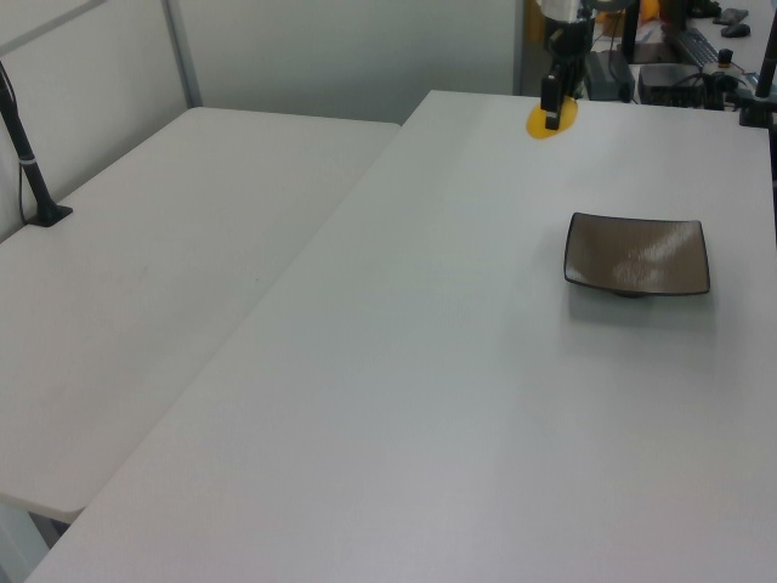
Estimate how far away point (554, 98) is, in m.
1.141
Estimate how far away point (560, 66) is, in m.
1.131
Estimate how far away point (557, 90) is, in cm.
112.6
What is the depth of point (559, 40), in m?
1.109
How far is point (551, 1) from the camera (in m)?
1.075
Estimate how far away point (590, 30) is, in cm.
110.4
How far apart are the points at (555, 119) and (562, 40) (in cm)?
12.8
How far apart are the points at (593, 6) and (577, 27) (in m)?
0.137
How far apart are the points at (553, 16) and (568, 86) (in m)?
0.116
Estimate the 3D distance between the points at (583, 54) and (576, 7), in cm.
7.9
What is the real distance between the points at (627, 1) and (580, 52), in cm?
17.8
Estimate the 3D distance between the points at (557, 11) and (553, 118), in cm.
17.1
